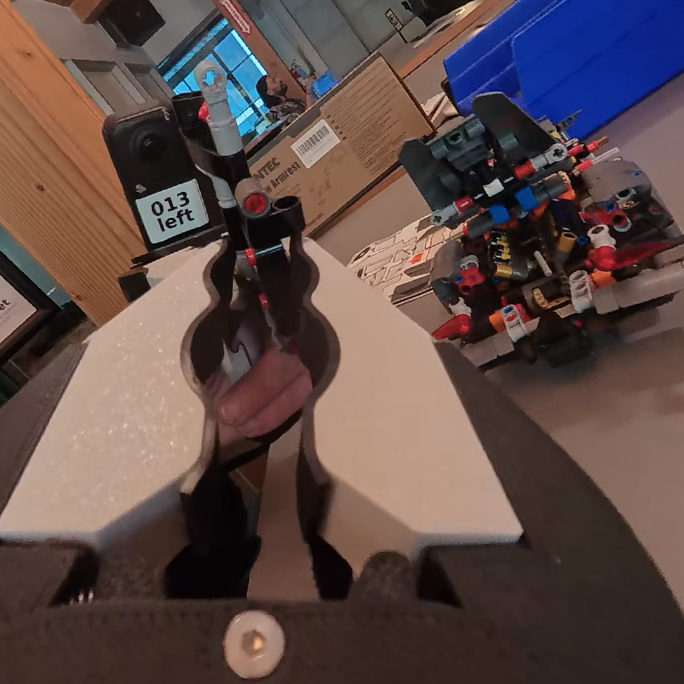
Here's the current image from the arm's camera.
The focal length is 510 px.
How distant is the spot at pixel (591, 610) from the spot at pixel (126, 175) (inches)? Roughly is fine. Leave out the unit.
11

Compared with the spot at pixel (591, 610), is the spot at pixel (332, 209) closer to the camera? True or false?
False

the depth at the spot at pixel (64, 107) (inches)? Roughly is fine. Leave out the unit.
24

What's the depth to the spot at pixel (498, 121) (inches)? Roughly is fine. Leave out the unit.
9

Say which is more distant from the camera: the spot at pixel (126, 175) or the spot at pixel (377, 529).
spot at pixel (126, 175)

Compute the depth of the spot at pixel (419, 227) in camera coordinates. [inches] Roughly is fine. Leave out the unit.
20

